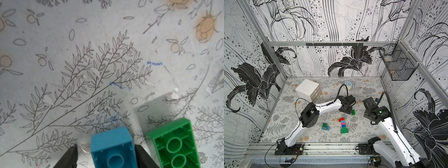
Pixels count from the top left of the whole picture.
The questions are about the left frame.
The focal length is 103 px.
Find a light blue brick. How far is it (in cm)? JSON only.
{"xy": [113, 151], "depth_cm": 7.9}
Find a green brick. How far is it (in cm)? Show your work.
Location: (175, 146)
Edge pixels: (158, 158), (194, 141)
Span in the image = √((194 − 158)² + (158 − 141)²) = 40 px
Real span ≈ 3.2 cm
Depth = focal length × real span / span in the image = 103 × 3.2 / 40 = 8.2 cm
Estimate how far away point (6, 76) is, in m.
0.080
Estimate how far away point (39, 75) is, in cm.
8.2
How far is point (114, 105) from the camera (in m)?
0.092
